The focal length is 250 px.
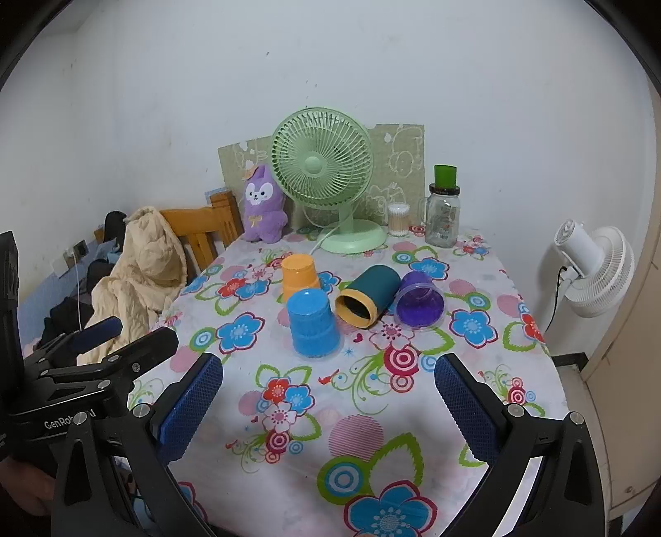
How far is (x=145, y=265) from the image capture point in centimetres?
66.9

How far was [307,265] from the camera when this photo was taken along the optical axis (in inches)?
15.46

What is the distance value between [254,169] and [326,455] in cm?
68.6

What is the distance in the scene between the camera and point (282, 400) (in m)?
0.284

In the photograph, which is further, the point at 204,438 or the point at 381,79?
the point at 381,79

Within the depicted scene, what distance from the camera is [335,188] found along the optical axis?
1.535 feet

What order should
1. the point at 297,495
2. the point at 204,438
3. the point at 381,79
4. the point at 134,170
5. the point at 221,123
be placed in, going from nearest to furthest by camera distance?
1. the point at 297,495
2. the point at 204,438
3. the point at 381,79
4. the point at 221,123
5. the point at 134,170

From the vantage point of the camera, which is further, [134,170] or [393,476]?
[134,170]

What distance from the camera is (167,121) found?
606mm

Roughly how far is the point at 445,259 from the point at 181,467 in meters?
0.590

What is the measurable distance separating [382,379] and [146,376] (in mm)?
369

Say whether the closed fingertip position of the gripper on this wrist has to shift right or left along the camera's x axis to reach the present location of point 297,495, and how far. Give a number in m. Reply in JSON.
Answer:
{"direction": "left", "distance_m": 0.031}

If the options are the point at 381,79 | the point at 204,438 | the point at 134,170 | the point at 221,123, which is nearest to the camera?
the point at 204,438

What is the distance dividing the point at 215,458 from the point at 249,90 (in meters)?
0.814

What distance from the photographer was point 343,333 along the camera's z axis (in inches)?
14.57

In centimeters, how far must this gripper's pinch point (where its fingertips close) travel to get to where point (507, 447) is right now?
9.7

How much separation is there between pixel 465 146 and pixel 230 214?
706mm

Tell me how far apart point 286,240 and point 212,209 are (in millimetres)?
284

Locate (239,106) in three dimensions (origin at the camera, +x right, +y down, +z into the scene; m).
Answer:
(-0.257, -0.509, 0.570)

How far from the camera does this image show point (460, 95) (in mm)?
448

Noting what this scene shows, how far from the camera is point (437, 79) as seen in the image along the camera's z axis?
17.31 inches

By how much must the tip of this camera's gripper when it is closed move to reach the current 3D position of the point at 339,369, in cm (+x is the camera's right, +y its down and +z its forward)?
(1.3, 7.6, 18.9)

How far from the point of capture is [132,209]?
2.728ft

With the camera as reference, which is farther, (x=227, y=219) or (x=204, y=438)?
(x=227, y=219)

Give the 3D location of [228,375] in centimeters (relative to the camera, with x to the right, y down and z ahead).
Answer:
(-14.2, 13.1, 32.3)

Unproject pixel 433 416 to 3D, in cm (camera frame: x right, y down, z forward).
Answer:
(11.7, 15.0, 24.0)

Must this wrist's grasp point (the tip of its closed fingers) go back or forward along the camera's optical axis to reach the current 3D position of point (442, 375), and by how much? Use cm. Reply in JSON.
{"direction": "back", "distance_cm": 2.5}
